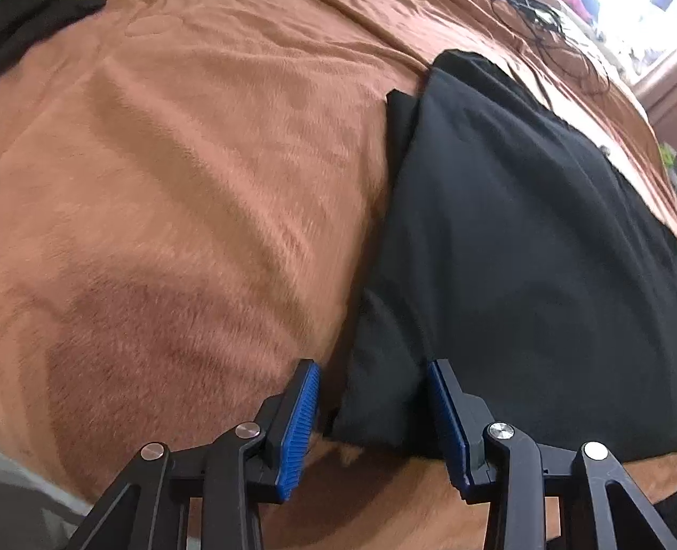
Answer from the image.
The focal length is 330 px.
Question: How much distance separates the camera from point column 360, row 416 in centimeters?
Answer: 10.8 centimetres

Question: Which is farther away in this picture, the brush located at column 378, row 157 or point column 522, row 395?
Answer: I can't answer that: there isn't a brush in the photo.

Question: Give a pixel on a black garment, and its distance along the optical axis in centimeters.
Answer: column 527, row 258, 16.0 centimetres

